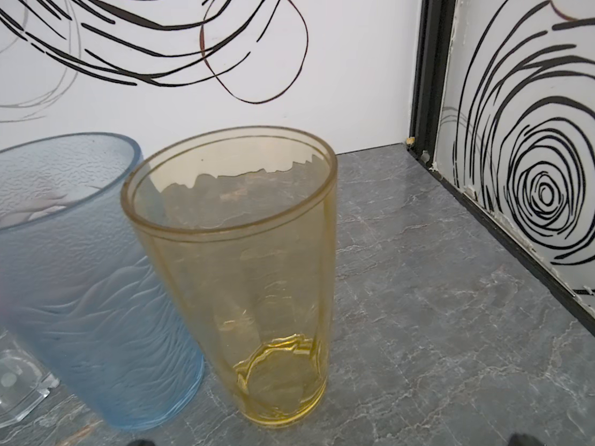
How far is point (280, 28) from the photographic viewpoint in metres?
0.432

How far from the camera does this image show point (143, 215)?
0.140 m

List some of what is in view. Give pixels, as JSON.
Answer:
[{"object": "orange glass", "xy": [240, 274]}]

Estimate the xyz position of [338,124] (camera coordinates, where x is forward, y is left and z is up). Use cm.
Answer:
(49.5, -5.8, 12.3)

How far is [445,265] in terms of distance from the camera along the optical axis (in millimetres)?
289

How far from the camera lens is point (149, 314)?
0.177 metres

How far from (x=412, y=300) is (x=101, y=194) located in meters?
0.212

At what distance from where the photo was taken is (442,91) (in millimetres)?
471

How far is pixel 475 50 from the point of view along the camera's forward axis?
39.9 cm

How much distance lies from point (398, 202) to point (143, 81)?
0.313 meters

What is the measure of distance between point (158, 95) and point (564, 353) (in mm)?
460

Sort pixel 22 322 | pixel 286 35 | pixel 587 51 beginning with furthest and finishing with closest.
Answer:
pixel 286 35 → pixel 587 51 → pixel 22 322

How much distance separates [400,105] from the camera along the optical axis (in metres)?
0.497

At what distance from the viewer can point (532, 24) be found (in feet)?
1.038

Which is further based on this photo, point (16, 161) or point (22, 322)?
point (16, 161)

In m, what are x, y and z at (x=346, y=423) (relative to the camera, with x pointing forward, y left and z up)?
(0.199, -0.029, -0.109)

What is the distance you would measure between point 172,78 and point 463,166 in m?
0.367

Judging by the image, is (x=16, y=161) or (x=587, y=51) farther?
(x=587, y=51)
